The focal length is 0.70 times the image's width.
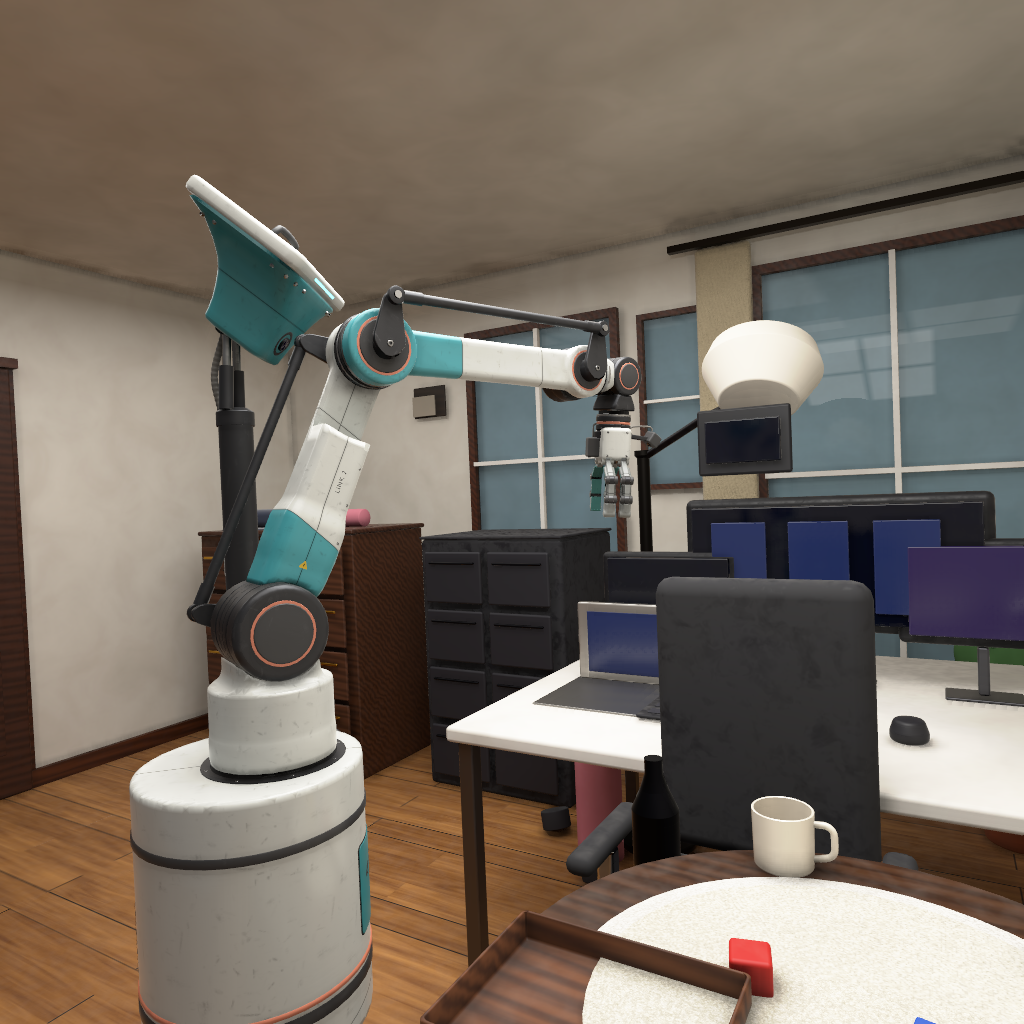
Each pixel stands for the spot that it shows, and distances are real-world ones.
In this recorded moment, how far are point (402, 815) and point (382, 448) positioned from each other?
2520mm

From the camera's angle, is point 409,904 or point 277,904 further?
point 409,904

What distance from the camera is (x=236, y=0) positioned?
78.42 inches

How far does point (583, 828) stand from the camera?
2.816 meters

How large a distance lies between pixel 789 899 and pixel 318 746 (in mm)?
747

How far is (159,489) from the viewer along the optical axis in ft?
14.812

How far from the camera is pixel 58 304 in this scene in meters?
4.021

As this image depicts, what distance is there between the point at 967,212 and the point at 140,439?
14.810 feet

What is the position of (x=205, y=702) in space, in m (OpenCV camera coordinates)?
(-1.991, 1.238, 4.759)

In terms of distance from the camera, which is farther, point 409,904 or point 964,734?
point 409,904

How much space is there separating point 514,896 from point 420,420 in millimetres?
3050

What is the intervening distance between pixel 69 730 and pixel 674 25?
4342 mm

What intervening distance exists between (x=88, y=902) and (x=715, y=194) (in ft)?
12.904

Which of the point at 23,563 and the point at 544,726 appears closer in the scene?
the point at 544,726

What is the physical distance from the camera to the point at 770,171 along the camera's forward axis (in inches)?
127.01

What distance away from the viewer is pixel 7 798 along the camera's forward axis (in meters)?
3.699

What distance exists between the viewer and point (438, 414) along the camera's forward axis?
4.734 meters

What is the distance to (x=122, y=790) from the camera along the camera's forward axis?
12.273 feet

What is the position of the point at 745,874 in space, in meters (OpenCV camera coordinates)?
(0.385, 0.597, 1.207)

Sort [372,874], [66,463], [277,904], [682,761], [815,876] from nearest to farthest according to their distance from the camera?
[277,904] < [815,876] < [682,761] < [372,874] < [66,463]

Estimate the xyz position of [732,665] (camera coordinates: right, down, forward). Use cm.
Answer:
(48.2, 33.6, 160.1)

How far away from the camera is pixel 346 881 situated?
36.34 inches

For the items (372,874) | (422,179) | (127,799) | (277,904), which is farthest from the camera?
(127,799)
